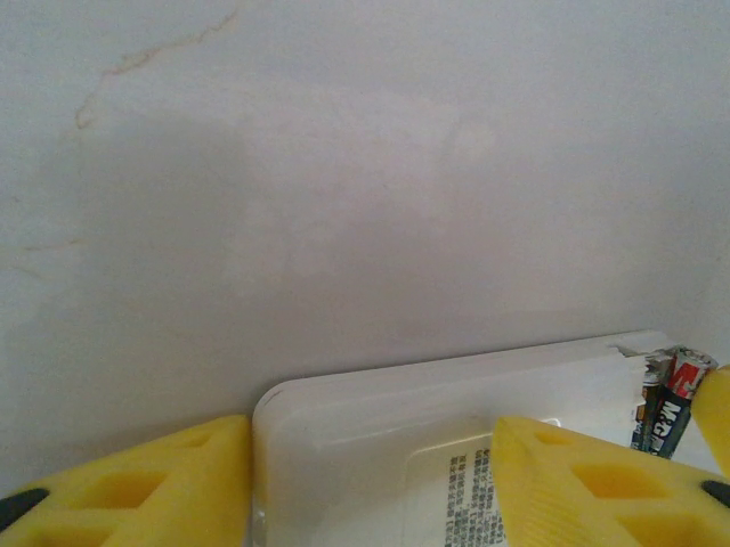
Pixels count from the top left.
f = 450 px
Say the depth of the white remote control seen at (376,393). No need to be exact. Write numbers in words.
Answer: nine centimetres
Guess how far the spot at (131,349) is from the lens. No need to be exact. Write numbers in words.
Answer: eight centimetres
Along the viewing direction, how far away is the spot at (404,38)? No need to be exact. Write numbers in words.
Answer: nine centimetres
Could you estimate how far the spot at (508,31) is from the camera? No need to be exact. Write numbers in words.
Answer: ten centimetres
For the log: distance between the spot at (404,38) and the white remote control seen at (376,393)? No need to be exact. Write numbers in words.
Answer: seven centimetres
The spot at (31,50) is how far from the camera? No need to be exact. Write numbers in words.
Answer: seven centimetres
